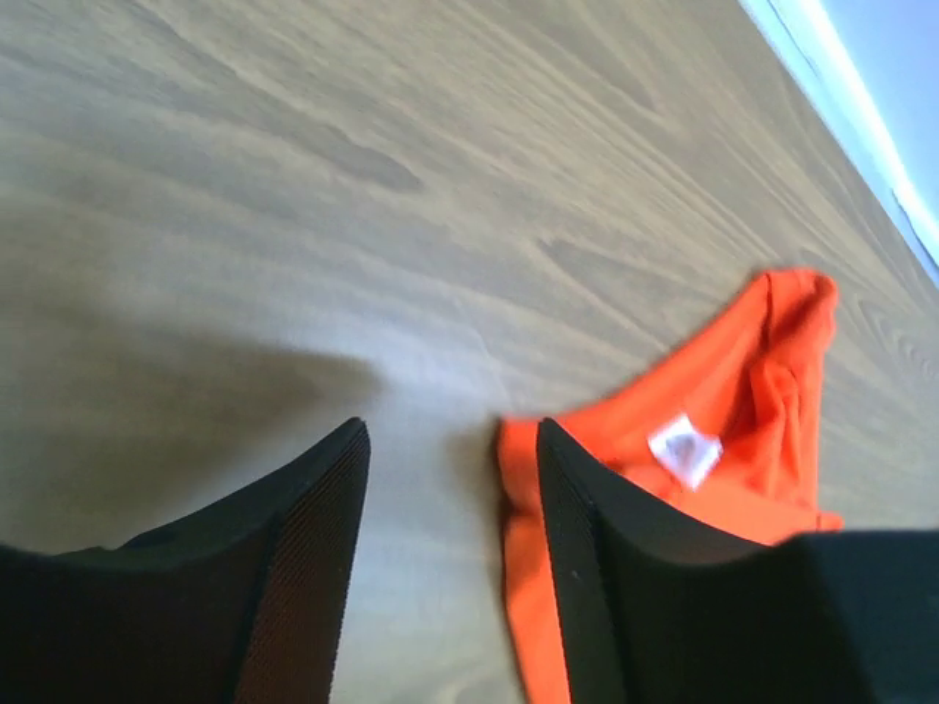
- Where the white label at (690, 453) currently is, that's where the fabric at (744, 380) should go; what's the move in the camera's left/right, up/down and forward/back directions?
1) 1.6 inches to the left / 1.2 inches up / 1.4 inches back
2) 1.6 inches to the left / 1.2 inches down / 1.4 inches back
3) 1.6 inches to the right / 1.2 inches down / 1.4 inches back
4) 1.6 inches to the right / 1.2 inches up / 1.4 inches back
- 2
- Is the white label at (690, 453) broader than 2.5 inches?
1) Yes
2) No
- 2
